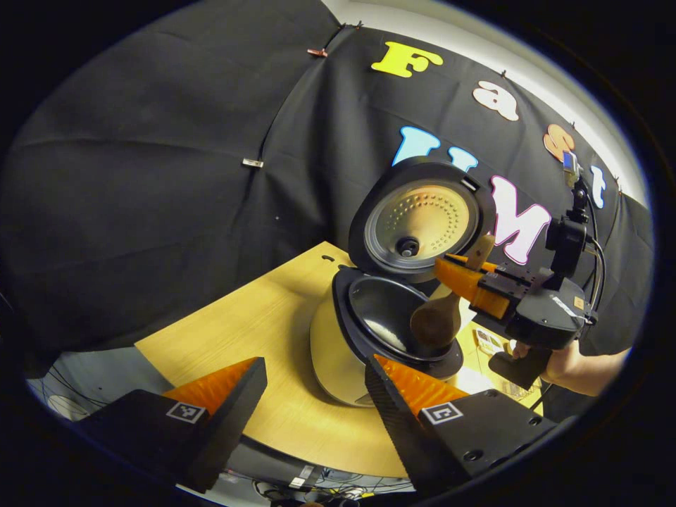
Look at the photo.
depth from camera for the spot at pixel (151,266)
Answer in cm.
The spot at pixel (151,266) sits about 57.3 cm away.
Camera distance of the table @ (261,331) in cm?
It's about 36.7 cm away.
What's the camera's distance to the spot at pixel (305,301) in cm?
Estimated at 50.6 cm.
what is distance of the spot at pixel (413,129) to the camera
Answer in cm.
74.3 cm.
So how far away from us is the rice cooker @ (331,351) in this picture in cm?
Close to 26.6 cm.
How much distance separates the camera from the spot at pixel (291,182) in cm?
Estimated at 87.6 cm.
